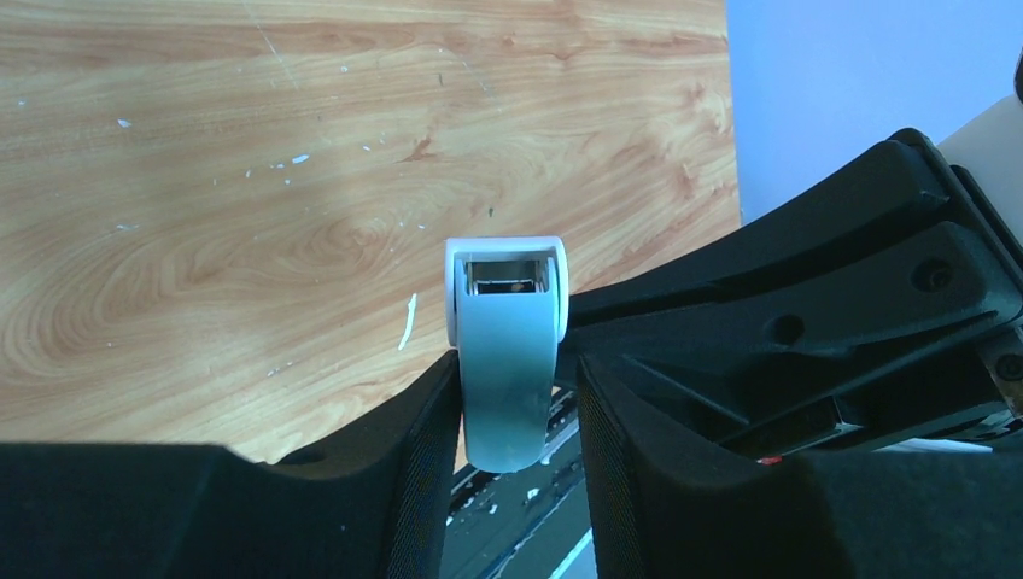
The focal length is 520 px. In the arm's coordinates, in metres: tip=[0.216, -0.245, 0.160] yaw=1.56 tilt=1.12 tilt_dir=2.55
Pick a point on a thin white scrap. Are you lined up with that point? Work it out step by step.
Thin white scrap: pixel (410, 320)
Going straight down, the gripper lands at: (282, 325)
Gap right in the image ≈ 0.076 m
Gap up in the image ≈ -0.001 m
Image right, in the arm's axes = (cos(yaw), sin(yaw)) = (cos(1.56), sin(1.56)) = (0.011, 1.000)
Image up, in the arm's axes = (-sin(yaw), cos(yaw)) = (-1.000, 0.011)
Move = gap right × image right + gap up × image up = 0.076 × (0.011, 1.000) + (-0.001) × (-1.000, 0.011) = (0.002, 0.076) m
Goal = tip + move = (0.216, -0.245) + (0.002, 0.076) = (0.218, -0.169) m
Length of the move = √(0.002² + 0.076²) = 0.076 m
Lined up (within 0.02 m)? 0.076 ≥ 0.02, so no
